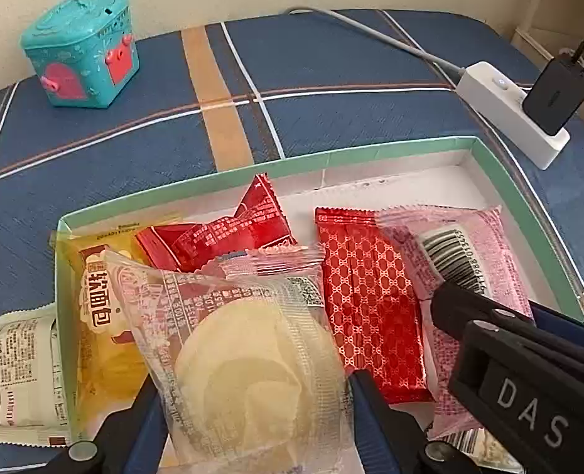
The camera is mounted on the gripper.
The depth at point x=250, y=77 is 31.0 cm.
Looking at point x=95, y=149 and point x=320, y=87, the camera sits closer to point x=95, y=149.
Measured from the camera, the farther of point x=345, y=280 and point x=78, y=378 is point x=345, y=280.
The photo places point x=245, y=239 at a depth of 17.3 cm.
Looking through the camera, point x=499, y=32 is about 49.2 cm away.
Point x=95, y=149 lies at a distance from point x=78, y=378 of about 17.9 cm.
